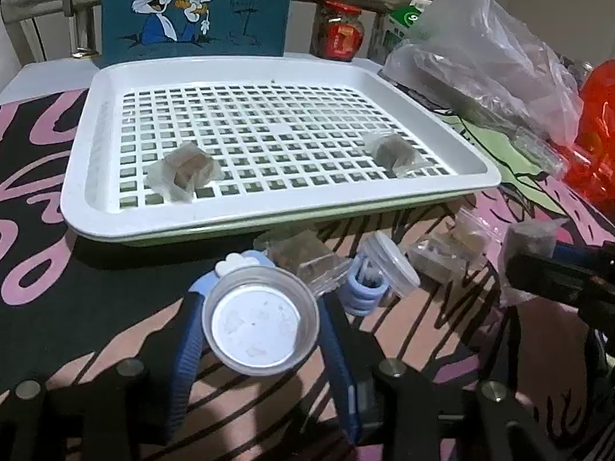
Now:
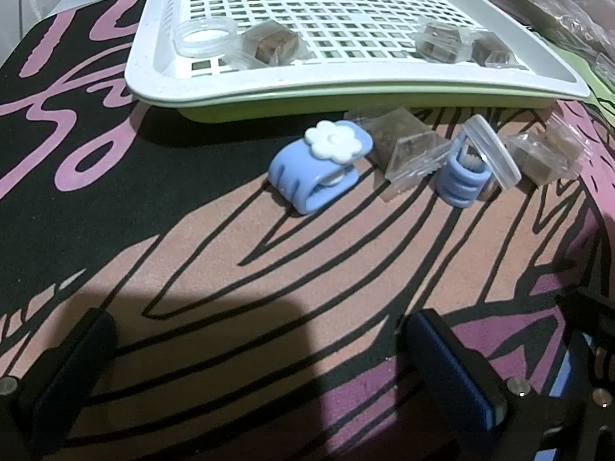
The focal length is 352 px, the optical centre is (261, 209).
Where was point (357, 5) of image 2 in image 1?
[278, 113]
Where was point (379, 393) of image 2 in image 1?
out of view
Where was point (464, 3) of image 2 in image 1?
[383, 99]
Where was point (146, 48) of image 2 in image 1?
[79, 173]
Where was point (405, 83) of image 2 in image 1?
[309, 210]
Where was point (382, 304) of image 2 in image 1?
[288, 408]
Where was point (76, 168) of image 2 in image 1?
[19, 283]
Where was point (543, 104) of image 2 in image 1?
[454, 198]
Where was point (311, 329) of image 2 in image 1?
[227, 432]
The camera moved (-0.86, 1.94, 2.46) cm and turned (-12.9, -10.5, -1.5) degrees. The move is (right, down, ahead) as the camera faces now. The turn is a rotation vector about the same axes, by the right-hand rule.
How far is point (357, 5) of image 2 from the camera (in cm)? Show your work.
In image 1: (278, 113)
Lens distortion: too large to triangulate
Depth ≈ 25.8 cm
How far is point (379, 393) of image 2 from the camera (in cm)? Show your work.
In image 1: out of view, so can't triangulate
Depth ≈ 9.8 cm
